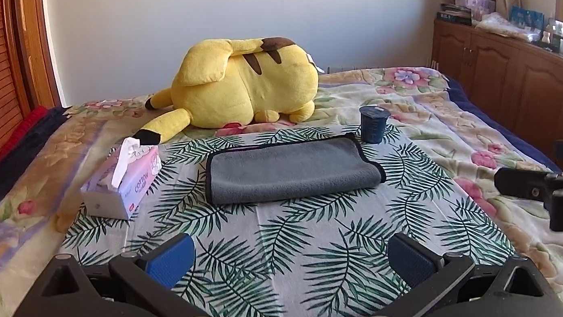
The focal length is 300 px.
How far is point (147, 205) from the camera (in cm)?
44.4
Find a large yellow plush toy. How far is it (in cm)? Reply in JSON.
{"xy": [226, 82], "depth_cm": 68.6}
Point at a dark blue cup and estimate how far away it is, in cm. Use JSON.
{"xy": [372, 116], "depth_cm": 59.1}
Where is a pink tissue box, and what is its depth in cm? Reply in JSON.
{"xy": [107, 202], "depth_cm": 39.5}
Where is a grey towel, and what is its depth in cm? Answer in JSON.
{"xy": [280, 171], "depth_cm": 50.9}
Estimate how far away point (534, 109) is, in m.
1.040
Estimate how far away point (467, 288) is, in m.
0.082
